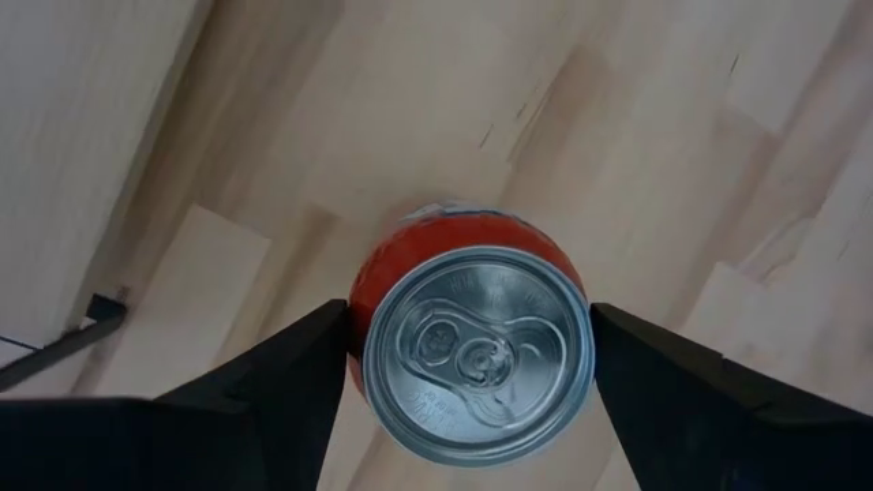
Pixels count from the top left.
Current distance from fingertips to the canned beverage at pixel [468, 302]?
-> 1.5 cm.
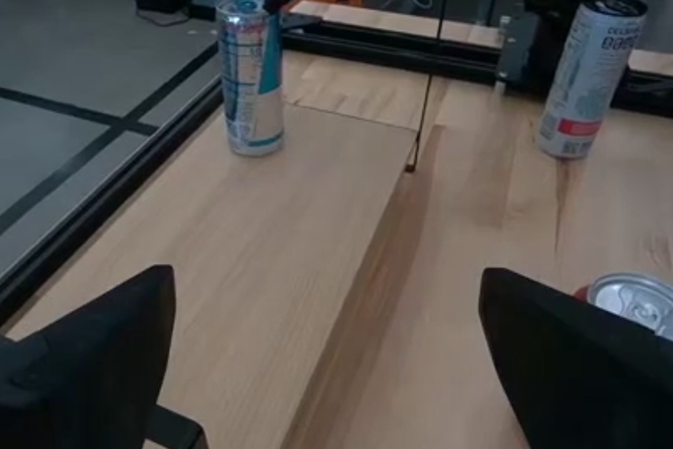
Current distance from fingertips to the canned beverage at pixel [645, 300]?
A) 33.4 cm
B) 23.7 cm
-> B)
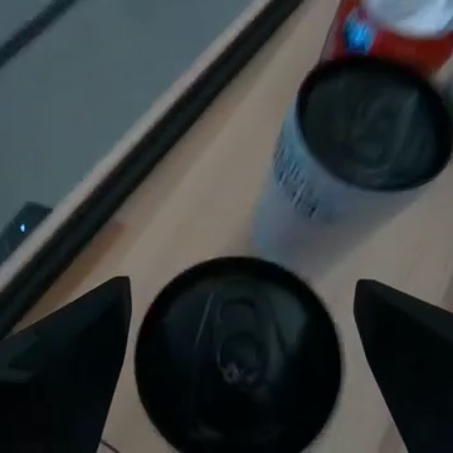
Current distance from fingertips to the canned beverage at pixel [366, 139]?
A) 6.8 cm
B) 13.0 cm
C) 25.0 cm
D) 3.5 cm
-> A)
